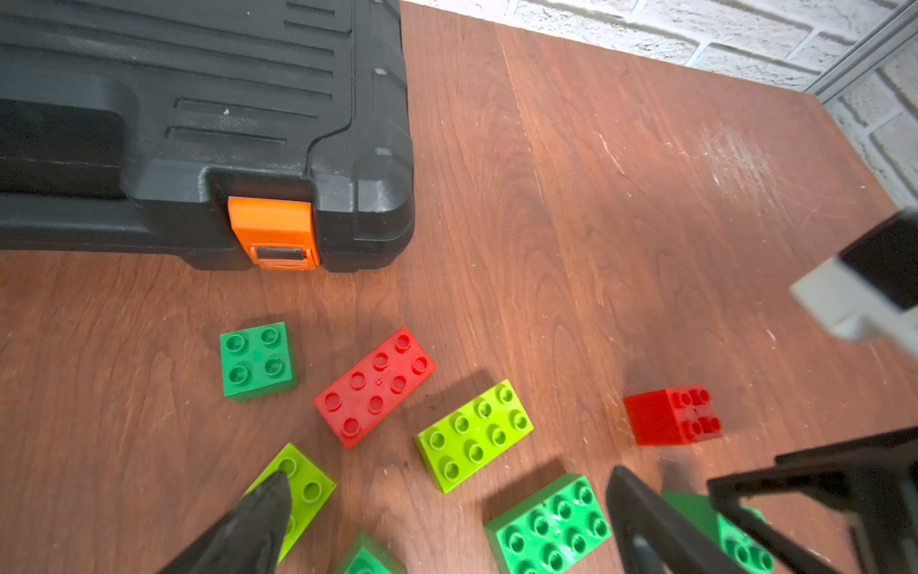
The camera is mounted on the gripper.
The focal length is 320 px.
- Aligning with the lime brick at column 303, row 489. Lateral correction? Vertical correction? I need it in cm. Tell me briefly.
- Adjust 7 cm left and 6 cm down.
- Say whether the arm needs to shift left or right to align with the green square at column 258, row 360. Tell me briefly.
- Left, that's it.
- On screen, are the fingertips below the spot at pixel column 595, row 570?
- No.
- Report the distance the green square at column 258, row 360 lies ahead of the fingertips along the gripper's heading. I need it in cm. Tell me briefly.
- It's 8 cm.
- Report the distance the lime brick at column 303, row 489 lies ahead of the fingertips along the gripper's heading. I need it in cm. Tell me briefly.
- Approx. 4 cm.
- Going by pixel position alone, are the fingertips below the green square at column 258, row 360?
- Yes.
